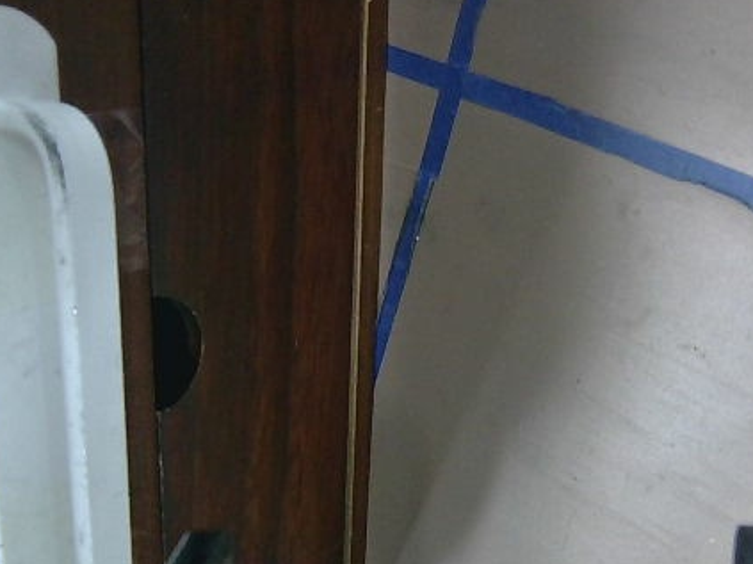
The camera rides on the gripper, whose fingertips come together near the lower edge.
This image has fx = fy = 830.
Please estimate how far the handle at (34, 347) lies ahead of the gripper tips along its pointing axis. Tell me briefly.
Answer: 6.3 cm forward.
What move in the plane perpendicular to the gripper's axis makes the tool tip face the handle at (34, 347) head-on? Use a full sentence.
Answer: 11.4 cm to the left and 2.4 cm up should do it.
